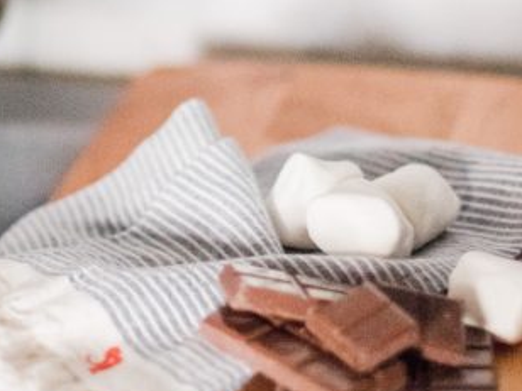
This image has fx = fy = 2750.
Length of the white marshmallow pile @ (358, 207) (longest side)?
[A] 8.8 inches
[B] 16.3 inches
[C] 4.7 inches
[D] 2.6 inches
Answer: D
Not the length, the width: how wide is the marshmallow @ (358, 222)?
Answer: 1.0 inches
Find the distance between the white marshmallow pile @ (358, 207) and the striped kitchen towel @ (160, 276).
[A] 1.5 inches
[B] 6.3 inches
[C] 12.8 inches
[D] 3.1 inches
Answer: D
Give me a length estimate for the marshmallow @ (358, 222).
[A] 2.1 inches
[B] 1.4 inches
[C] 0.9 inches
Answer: B
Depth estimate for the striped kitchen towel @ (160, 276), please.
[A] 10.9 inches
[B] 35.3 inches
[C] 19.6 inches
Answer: B
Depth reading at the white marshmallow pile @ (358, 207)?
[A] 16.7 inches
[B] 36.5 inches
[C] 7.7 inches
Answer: B
